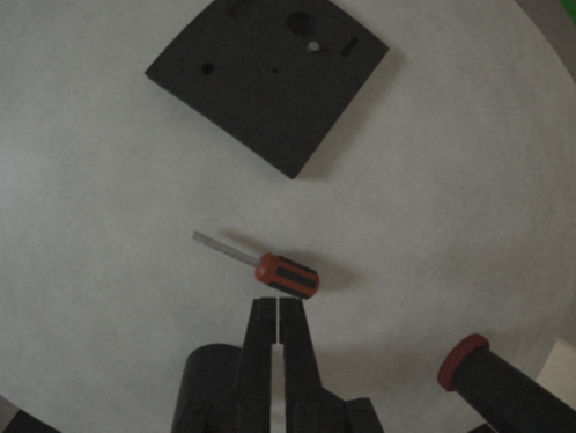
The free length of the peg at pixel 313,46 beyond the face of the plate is 7 millimeters.
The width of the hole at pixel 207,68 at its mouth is 9 millimeters.
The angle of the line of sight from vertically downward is 14 deg.
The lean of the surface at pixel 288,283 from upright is 83 deg.
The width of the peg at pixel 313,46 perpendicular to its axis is 8 millimeters.
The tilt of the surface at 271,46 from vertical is 90 deg.
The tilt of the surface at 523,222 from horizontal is 0 deg.
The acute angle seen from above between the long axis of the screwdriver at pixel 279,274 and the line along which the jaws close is 27 deg.
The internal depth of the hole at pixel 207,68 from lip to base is 12 millimeters.
